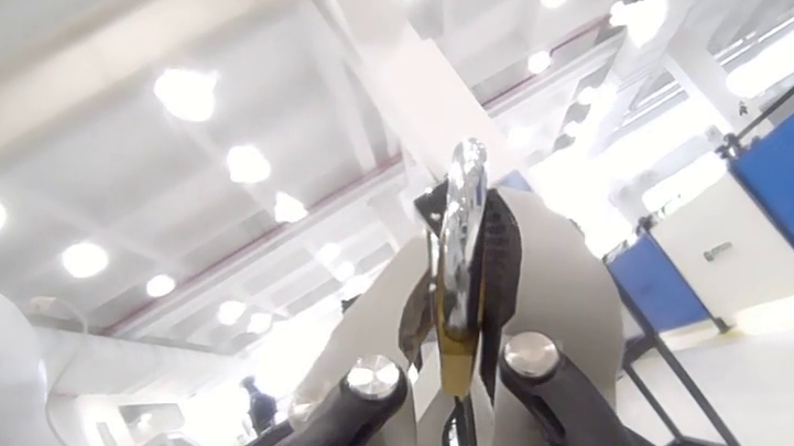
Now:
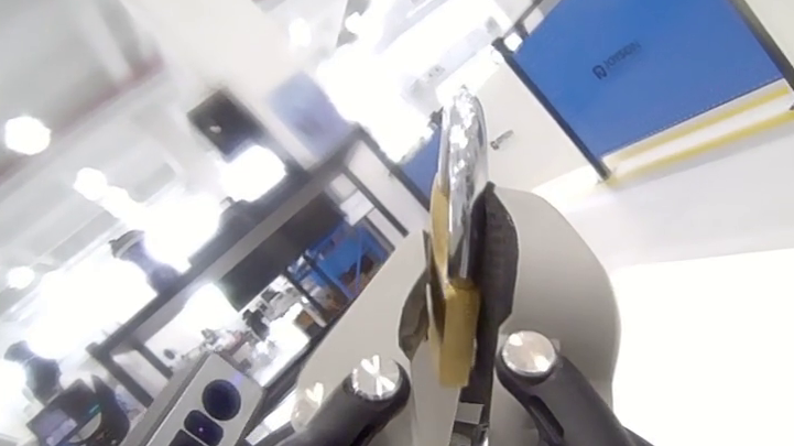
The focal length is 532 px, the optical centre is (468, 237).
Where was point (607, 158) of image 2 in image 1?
out of view
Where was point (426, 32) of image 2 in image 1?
[641, 139]
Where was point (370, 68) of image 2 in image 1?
[582, 171]
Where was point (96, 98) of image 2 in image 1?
[345, 182]
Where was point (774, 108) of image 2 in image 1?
out of view
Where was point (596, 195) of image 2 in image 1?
out of view
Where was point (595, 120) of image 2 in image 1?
out of view
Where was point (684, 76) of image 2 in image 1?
out of view
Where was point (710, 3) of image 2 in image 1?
out of view
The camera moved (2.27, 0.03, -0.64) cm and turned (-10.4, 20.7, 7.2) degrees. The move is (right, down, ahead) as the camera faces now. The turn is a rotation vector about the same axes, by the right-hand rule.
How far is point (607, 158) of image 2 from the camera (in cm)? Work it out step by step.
Match in image 1: out of view, so can't triangulate
Estimated depth ≈ 346.8 cm
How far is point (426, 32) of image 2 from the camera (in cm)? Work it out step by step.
Match in image 1: (641, 139)
Lens distortion: small
Corrected for the turn = (641, 139) rotated by (10.4, -20.7, -7.2) degrees = (427, 31)
Parallax in x = 427 - 426 = 1 px, too small to triangulate
Estimated depth ≈ 547.7 cm
